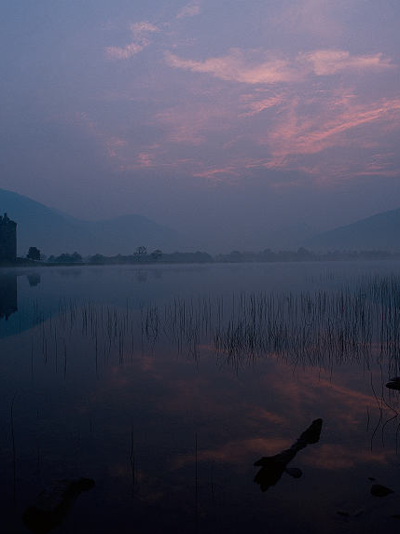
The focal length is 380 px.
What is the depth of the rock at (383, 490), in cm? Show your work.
Endpoints: (370, 487), (393, 493)
Physical size ≈ 24.4 cm
Size in the image = √((393 − 370)² + (493 − 487)²) = 24 px
Distance from the camera = focal length × physical size ÷ size in the image = 380 × 24.4 ÷ 24 = 386.3 cm
